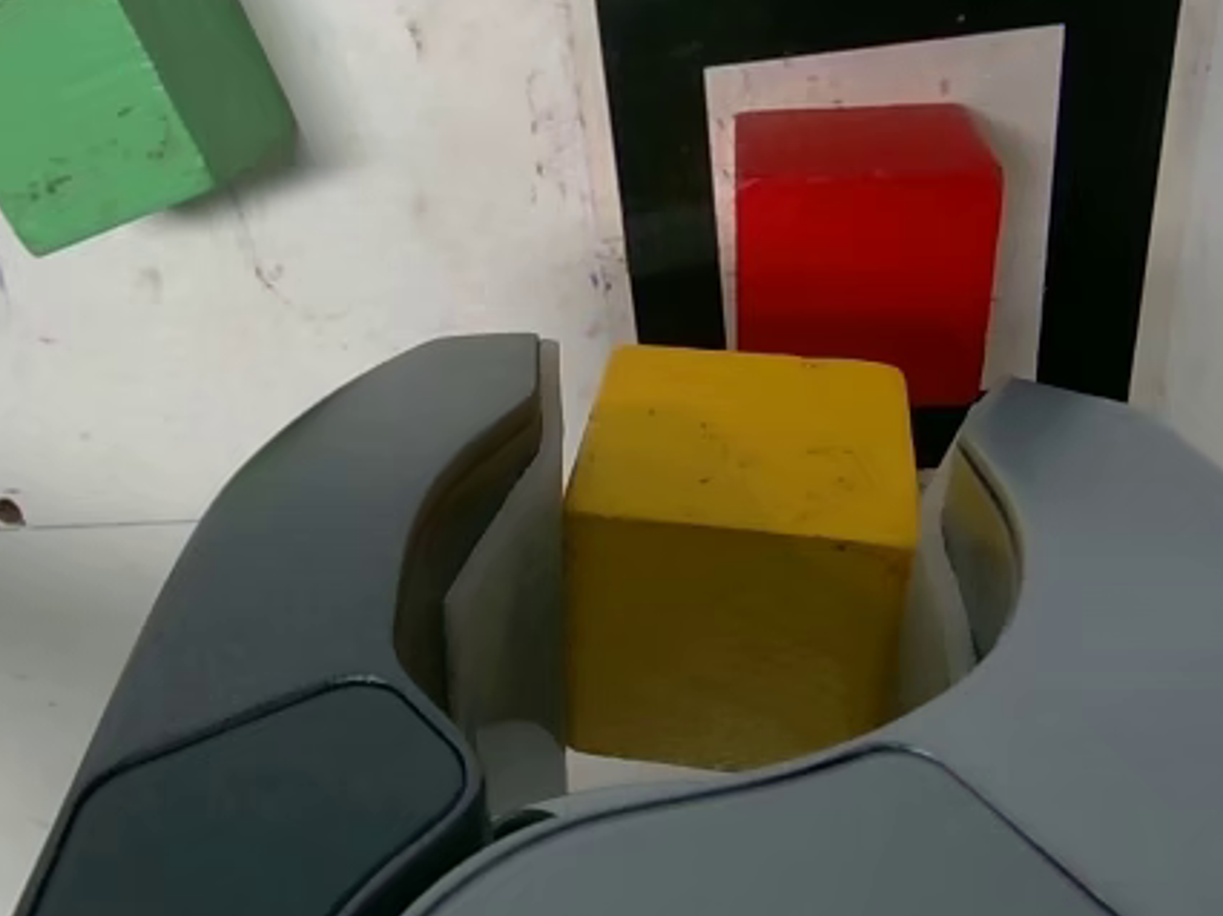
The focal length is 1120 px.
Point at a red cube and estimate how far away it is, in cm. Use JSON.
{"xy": [865, 208], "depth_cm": 17.0}
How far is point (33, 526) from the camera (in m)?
0.287
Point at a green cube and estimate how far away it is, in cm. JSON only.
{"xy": [107, 87], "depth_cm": 17.9}
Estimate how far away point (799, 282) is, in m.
0.178
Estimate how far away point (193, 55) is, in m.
0.188
